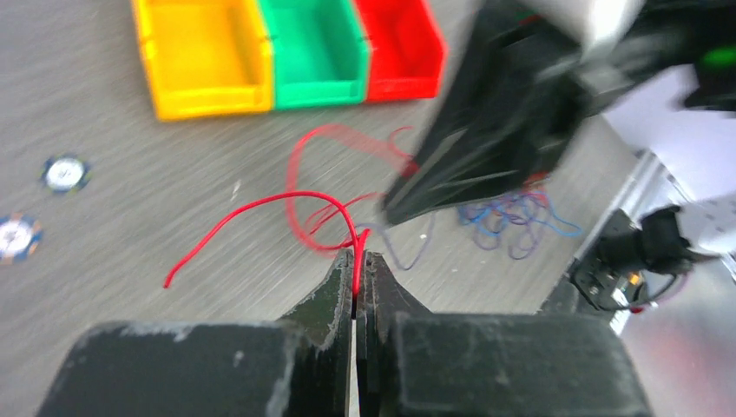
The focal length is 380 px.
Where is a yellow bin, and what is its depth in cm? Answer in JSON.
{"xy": [203, 36], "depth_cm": 46.1}
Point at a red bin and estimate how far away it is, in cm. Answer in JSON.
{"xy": [402, 29], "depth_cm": 57.2}
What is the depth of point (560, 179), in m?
0.638
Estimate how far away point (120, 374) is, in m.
0.030
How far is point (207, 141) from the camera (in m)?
0.427
